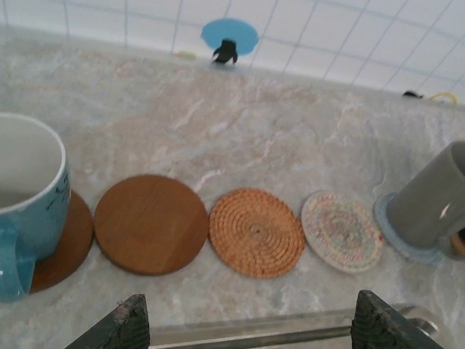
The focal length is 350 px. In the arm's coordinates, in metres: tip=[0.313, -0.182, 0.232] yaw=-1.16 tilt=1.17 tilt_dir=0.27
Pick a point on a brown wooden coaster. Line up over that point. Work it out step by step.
Brown wooden coaster: at (150, 223)
Where the gripper would land: below the picture
Gap right in the picture: about -0.030 m
Gap up in the picture: about 0.151 m
Picture right, in the arm's axes = (cos(yaw), sin(yaw)) = (cos(-1.16), sin(-1.16)) = (0.399, -0.917)
Picture up, in the arm's axes = (-sin(yaw), cos(yaw)) = (0.917, 0.399)
Move = gap right * picture right + gap up * picture up = -0.030 * (0.399, -0.917) + 0.151 * (0.917, 0.399) = (0.126, 0.088) m
New position = tip + move = (0.313, -0.182) + (0.126, 0.088) = (0.439, -0.094) m
Distance to move = sqrt(0.126^2 + 0.088^2) = 0.154 m
Lined up already (within 0.02 m)? 0.154 >= 0.02, so no
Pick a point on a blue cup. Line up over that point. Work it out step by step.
Blue cup: at (4, 197)
Where the gripper would land: below the picture
Gap right in the picture: about -0.147 m
Gap up in the picture: about 0.136 m
Picture right, in the arm's axes = (cos(yaw), sin(yaw)) = (cos(-1.16), sin(-1.16)) = (0.399, -0.917)
Picture up, in the arm's axes = (-sin(yaw), cos(yaw)) = (0.917, 0.399)
Move = gap right * picture right + gap up * picture up = -0.147 * (0.399, -0.917) + 0.136 * (0.917, 0.399) = (0.066, 0.189) m
New position = tip + move = (0.313, -0.182) + (0.066, 0.189) = (0.379, 0.007) m
Distance to move = sqrt(0.066^2 + 0.189^2) = 0.200 m
Lined up already (within 0.02 m)? 0.200 >= 0.02, so no
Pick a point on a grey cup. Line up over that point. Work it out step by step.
Grey cup: at (450, 197)
Where the gripper would land: below the picture
Gap right in the picture: about 0.262 m
Gap up in the picture: about 0.186 m
Picture right, in the arm's axes = (cos(yaw), sin(yaw)) = (cos(-1.16), sin(-1.16)) = (0.399, -0.917)
Picture up, in the arm's axes = (-sin(yaw), cos(yaw)) = (0.917, 0.399)
Move = gap right * picture right + gap up * picture up = 0.262 * (0.399, -0.917) + 0.186 * (0.917, 0.399) = (0.275, -0.166) m
New position = tip + move = (0.313, -0.182) + (0.275, -0.166) = (0.588, -0.348) m
Distance to move = sqrt(0.275^2 + (-0.166)^2) = 0.321 m
Lined up already (within 0.02 m)? 0.321 >= 0.02, so no
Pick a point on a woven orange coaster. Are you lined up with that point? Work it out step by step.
Woven orange coaster: at (256, 232)
Where the gripper would land: below the picture
Gap right in the picture: about 0.080 m
Gap up in the picture: about 0.165 m
Picture right, in the arm's axes = (cos(yaw), sin(yaw)) = (cos(-1.16), sin(-1.16)) = (0.399, -0.917)
Picture up, in the arm's axes = (-sin(yaw), cos(yaw)) = (0.917, 0.399)
Move = gap right * picture right + gap up * picture up = 0.080 * (0.399, -0.917) + 0.165 * (0.917, 0.399) = (0.183, -0.008) m
New position = tip + move = (0.313, -0.182) + (0.183, -0.008) = (0.496, -0.190) m
Distance to move = sqrt(0.183^2 + (-0.008)^2) = 0.183 m
Lined up (within 0.02 m)? 0.183 >= 0.02, so no
